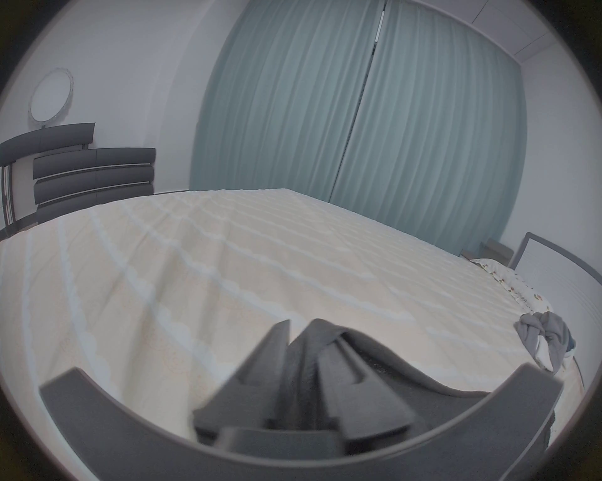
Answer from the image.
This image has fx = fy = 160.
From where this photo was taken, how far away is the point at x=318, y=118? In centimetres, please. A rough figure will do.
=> 111 cm from the camera.
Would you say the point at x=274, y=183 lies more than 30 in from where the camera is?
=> yes
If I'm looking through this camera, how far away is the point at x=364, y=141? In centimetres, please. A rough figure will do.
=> Roughly 107 cm from the viewpoint.
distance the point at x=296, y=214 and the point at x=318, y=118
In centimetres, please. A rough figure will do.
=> 107 cm or so.
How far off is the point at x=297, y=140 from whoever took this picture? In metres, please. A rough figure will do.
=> It's 1.21 m away.
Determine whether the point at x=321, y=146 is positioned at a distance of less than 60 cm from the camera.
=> no
